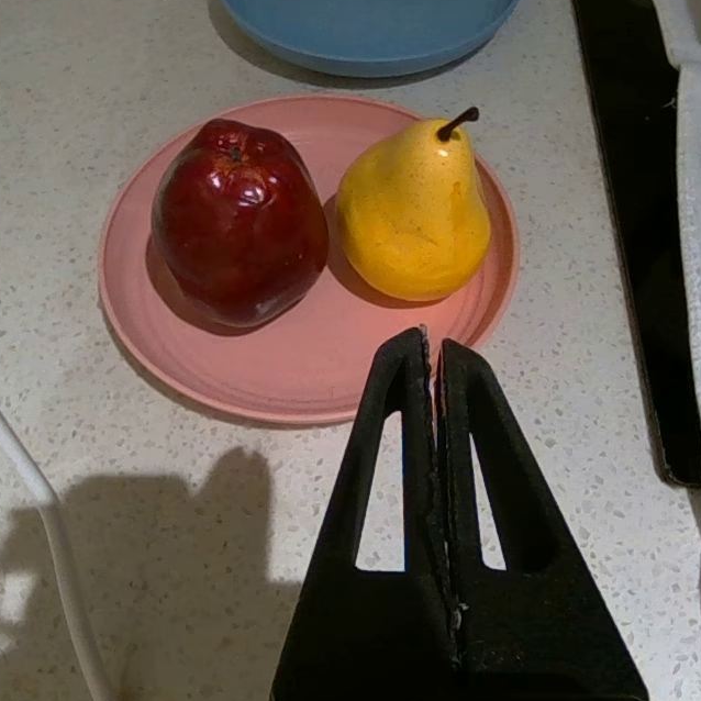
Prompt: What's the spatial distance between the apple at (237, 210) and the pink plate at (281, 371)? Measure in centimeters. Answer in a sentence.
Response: A string stretched from the apple at (237, 210) to the pink plate at (281, 371) would measure 7.7 cm.

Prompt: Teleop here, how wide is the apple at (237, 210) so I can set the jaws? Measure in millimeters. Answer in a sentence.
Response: The apple at (237, 210) is approximately 65 mm in width.

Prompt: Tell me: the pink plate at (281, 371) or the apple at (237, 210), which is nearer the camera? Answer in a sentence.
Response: Looking at the pink plate at (281, 371) and the apple at (237, 210), what sits nearer the lens is the apple.

